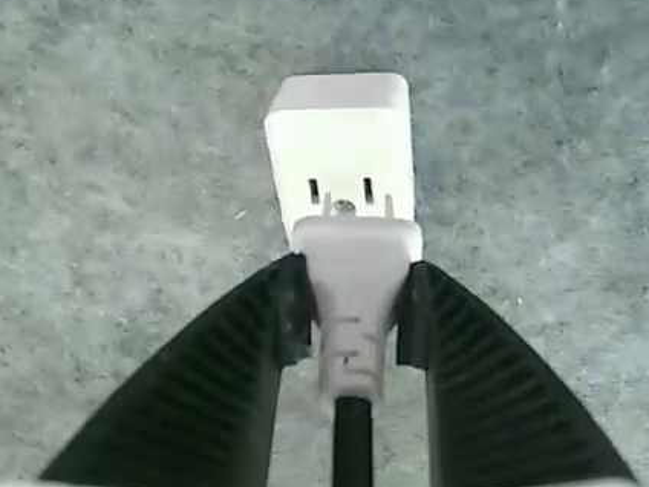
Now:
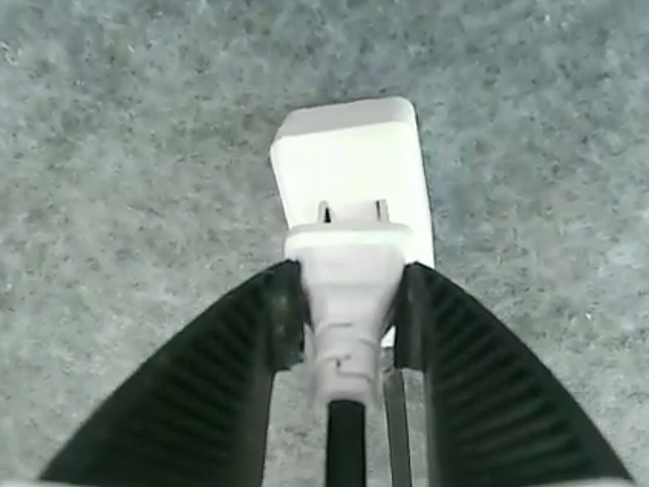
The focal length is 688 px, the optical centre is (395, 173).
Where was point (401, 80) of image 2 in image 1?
[412, 48]
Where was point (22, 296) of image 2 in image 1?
out of view
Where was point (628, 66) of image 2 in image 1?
[615, 85]
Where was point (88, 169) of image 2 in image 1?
[72, 58]
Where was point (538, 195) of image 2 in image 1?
[505, 183]
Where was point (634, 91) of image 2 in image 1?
[614, 108]
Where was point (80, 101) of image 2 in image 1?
out of view
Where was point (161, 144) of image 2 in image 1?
[158, 52]
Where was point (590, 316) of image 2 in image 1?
[520, 301]
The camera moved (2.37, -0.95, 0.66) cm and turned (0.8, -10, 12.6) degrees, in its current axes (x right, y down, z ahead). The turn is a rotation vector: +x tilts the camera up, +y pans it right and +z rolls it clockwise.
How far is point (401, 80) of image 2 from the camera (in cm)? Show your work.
Match in image 1: (412, 48)
Lens distortion: small
Without the rotation = (412, 48) rotated by (-0.8, 10, -12.6) degrees = (505, 42)
Shift in x = 505 - 401 = 104 px
Pixels from centre = 505 - 395 = 110 px
Depth = (focal length * move right - pixels from centre * move ahead) / shift = (688 * 2.37 - 110 * 0.66) / 104 = (1630.56 - 72.6) / 104 = 1557.96 / 104 = 15.0 cm
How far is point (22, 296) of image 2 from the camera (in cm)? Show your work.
Match in image 1: out of view, so can't triangulate
Estimated depth: about 18.7 cm
